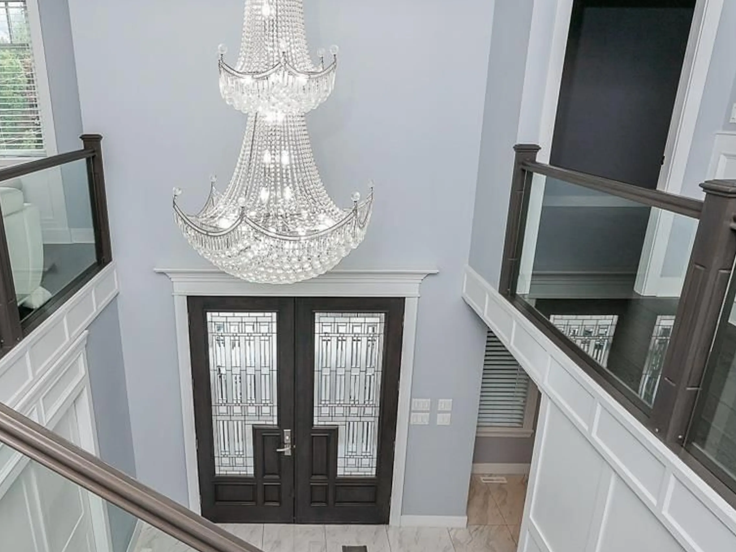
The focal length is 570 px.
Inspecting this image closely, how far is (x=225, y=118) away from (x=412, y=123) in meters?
1.35

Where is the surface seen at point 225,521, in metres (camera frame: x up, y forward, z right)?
(-2.28, 5.00, -1.33)

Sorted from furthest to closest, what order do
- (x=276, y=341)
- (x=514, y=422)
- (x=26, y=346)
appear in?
(x=514, y=422) > (x=276, y=341) > (x=26, y=346)

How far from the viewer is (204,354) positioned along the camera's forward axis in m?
4.62

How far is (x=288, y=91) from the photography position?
98.0 inches

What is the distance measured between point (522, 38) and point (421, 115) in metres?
0.83

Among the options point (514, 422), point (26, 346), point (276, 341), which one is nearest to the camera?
point (26, 346)

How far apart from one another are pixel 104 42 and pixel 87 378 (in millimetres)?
2311

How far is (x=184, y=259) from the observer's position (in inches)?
171

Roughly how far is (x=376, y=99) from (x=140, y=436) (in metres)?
3.39

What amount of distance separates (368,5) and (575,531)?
3.49 m

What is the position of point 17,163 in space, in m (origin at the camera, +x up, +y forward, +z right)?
(0.75, 3.64, -2.35)

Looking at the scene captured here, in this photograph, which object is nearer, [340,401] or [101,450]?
[101,450]

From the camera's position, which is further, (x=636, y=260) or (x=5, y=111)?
(x=5, y=111)

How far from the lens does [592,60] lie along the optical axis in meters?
5.55

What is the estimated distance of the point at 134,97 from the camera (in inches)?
159

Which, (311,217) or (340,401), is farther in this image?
(340,401)

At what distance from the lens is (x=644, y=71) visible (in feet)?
18.4

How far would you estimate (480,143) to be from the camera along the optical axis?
4.43m

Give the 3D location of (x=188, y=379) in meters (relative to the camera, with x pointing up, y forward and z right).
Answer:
(-0.88, 4.64, -1.54)

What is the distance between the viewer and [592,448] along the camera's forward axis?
9.36 ft

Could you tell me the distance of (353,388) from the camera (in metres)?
4.87

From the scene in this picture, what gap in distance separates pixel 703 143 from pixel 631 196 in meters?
1.84
